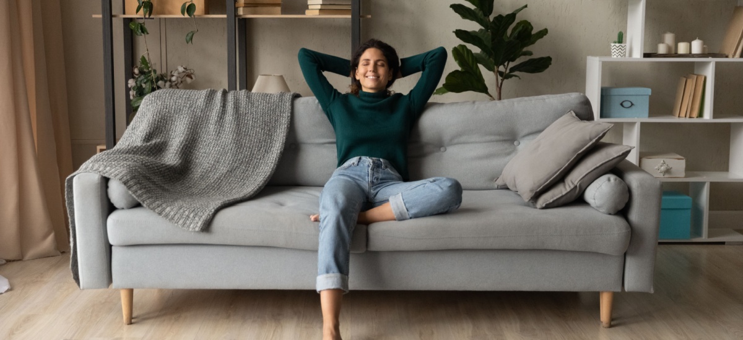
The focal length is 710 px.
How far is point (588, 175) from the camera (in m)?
2.309
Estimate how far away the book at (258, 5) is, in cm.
356.4
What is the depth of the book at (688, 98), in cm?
352.1
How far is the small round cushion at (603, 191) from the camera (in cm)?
222.5
